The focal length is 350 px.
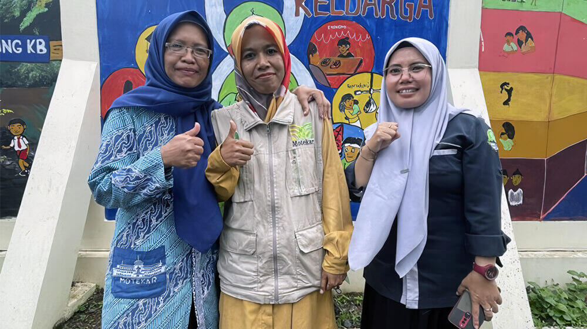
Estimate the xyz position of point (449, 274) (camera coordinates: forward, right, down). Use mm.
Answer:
(1546, 695, 491)

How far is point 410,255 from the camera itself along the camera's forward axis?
1534mm

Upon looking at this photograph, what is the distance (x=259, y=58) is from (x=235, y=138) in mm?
381

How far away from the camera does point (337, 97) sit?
11.3 ft

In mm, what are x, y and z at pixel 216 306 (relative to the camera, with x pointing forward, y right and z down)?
(1700, -376, 695)

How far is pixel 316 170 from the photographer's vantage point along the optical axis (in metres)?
1.67

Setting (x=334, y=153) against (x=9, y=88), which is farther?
(x=9, y=88)

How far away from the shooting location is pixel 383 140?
4.95ft

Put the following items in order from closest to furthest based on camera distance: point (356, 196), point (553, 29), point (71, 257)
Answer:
1. point (356, 196)
2. point (71, 257)
3. point (553, 29)

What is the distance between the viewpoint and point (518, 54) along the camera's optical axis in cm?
351

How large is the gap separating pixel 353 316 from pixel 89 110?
3036mm

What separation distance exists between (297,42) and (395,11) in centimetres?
100

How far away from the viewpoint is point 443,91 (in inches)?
61.7

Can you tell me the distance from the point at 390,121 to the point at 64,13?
10.5 ft

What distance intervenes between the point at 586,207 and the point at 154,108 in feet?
14.5

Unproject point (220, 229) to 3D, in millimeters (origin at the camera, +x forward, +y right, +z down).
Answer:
(1541, -325, 288)

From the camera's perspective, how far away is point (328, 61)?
11.2 feet

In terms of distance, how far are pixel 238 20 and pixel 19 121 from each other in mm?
2412

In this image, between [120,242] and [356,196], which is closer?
[120,242]

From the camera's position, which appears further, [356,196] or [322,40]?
[322,40]

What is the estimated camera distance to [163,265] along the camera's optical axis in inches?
60.5

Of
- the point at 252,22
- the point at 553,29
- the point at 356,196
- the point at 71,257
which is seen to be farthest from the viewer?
the point at 553,29

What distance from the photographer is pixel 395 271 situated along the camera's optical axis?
1566 millimetres
